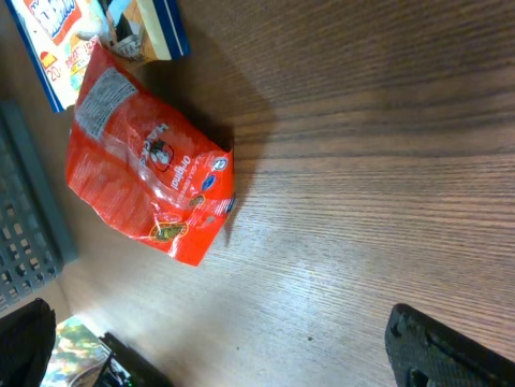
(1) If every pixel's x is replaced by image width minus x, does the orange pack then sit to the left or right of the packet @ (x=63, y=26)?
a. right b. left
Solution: b
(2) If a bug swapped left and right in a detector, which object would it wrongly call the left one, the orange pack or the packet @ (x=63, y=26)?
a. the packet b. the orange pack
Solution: b
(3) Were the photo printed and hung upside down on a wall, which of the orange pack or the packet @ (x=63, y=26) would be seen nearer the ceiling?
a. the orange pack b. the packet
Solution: a
